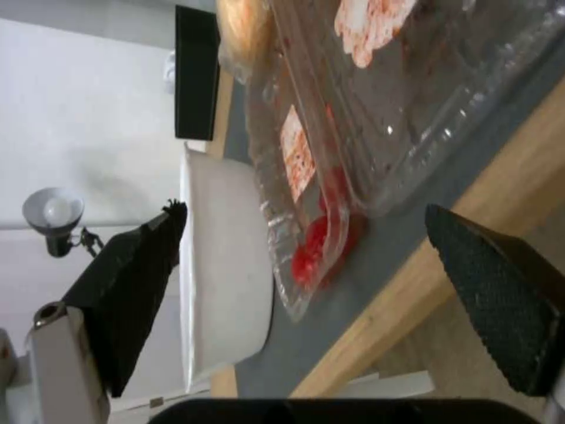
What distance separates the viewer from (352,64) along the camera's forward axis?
0.618 ft

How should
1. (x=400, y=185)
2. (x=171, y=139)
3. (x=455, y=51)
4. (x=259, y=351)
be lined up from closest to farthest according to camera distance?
(x=455, y=51) → (x=400, y=185) → (x=259, y=351) → (x=171, y=139)

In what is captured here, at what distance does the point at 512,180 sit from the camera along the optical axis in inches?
4.10

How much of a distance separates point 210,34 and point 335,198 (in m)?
0.59

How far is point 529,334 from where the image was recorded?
0.243 feet

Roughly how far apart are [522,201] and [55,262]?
1.27 metres

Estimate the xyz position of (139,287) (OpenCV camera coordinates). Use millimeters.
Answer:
(-45, 18, 90)

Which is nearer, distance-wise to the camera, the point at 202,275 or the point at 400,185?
the point at 400,185

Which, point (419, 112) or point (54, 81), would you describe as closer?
point (419, 112)

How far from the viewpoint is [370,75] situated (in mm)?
173

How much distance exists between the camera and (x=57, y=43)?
2.136 feet

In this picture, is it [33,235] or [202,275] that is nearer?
[202,275]

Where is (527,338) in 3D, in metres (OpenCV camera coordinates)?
(0.065, 0.025, 0.075)

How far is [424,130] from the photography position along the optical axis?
0.453 ft

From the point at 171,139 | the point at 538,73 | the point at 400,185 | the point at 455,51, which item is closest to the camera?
the point at 538,73

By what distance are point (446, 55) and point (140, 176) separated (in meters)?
0.97

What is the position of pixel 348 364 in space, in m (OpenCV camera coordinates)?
(0.047, 0.083, 0.206)

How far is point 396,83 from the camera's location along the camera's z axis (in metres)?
0.15

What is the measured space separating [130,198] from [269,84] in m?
0.83

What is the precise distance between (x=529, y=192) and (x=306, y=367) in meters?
0.21

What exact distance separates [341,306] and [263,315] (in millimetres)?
132

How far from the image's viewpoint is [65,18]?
0.67 meters

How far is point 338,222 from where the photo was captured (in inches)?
7.50
